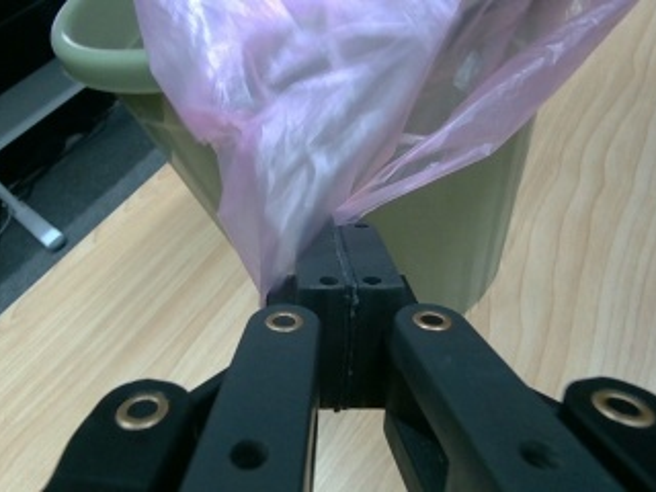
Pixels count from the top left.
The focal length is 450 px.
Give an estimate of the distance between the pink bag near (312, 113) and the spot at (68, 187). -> roughly 1.953 m
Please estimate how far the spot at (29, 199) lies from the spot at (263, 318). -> Best guess: 2.083 m.
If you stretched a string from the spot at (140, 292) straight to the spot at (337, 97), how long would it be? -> Straight line: 0.292 m.
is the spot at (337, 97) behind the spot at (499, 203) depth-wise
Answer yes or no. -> no
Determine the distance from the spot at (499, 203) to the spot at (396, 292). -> Approximately 0.141 m.
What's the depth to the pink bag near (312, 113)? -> It's roughly 0.097 m from the lens.
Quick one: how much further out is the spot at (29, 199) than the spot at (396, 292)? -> Depth difference is 1.658 m.
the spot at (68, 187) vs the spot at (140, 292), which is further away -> The spot at (68, 187).
